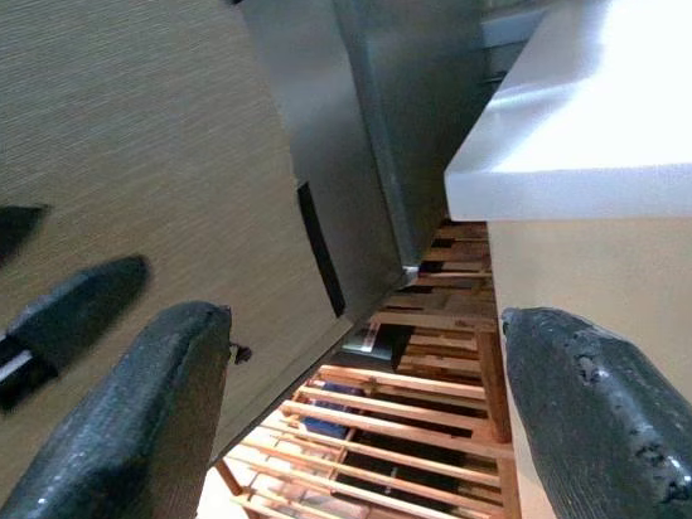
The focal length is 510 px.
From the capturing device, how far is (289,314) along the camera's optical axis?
37.5cm

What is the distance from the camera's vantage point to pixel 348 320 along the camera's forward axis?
440mm

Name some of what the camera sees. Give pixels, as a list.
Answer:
- wooden rack [419,413]

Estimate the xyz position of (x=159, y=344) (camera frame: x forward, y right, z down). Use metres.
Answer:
(0.073, -0.027, 0.012)

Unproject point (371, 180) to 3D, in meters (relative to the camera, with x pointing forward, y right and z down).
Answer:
(0.450, 0.022, -0.069)

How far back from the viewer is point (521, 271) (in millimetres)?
343

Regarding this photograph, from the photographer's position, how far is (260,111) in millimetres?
333

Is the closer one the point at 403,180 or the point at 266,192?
the point at 266,192

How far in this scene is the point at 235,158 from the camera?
318mm

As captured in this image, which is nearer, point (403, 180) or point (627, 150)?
point (627, 150)

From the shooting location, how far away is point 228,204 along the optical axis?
317mm

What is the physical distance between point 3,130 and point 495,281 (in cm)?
30.0

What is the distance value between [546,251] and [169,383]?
0.976 feet

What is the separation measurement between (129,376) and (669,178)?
0.277 metres

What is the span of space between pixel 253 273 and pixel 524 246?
177 mm

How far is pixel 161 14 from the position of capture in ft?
0.890

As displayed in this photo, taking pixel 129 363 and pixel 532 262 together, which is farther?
pixel 532 262

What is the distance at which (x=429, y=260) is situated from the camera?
1.725 feet
